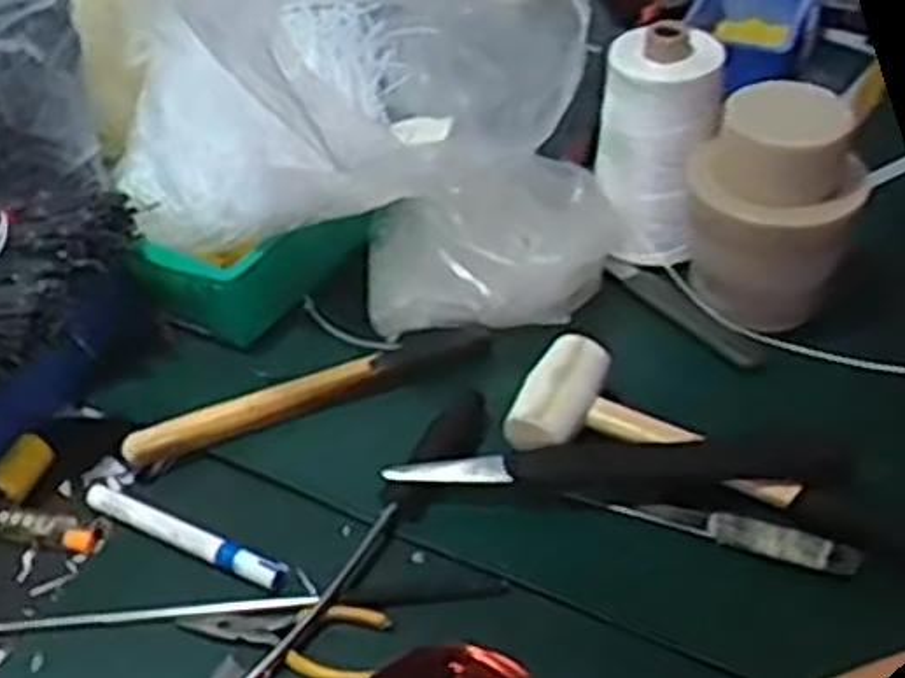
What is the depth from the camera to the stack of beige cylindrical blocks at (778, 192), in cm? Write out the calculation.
Edges: (778, 80), (778, 332)
True size across the line of sight: about 17.0 cm
Size in pixels = 332 - 80 = 252 px
Focal length: about 1180 px
Distance from the camera = focal length * true size / size in pixels = 1180 * 17.0 / 252 = 79.6 cm
